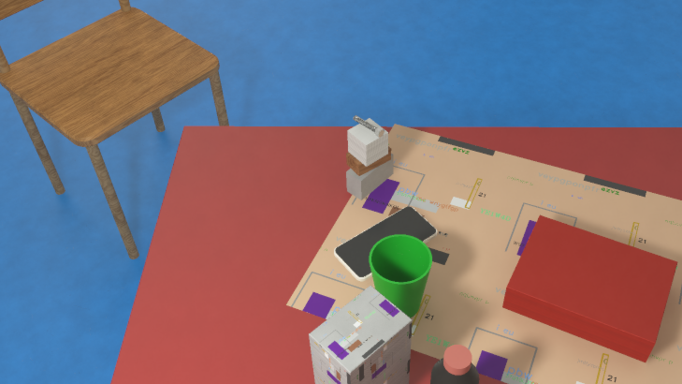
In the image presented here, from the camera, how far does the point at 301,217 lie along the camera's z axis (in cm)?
112.2

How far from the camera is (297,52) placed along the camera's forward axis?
2.761 meters

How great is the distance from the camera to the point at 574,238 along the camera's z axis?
1011 mm

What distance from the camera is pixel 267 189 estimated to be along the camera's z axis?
1.166m

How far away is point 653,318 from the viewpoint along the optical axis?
3.004 ft

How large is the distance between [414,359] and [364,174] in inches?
11.92

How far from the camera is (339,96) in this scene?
2578 mm

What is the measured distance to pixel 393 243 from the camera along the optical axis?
3.175 ft

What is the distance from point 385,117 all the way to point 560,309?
5.281 ft

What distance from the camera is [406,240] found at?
0.964m

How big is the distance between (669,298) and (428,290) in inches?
12.92

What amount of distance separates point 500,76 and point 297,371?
1903mm

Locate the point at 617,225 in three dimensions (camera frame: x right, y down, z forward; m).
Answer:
(0.413, 0.049, 1.086)

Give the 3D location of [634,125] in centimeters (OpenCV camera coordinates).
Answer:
(97.3, -21.9, 241.4)

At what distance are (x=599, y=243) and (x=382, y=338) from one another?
39.0cm

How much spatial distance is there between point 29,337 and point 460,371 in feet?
4.932

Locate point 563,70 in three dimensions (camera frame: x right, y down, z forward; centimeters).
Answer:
(80.1, -43.6, 263.1)

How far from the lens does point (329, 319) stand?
801 mm
